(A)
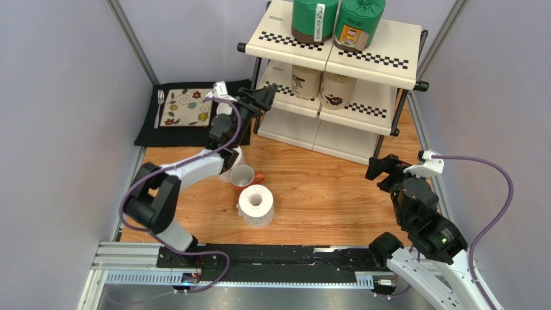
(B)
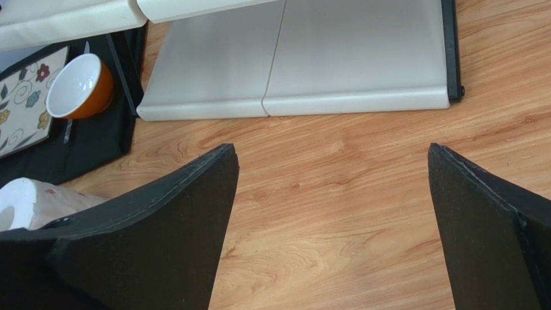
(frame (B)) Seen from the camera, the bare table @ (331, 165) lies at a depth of 437 millimeters.
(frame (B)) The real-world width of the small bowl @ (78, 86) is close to 119 millimeters.
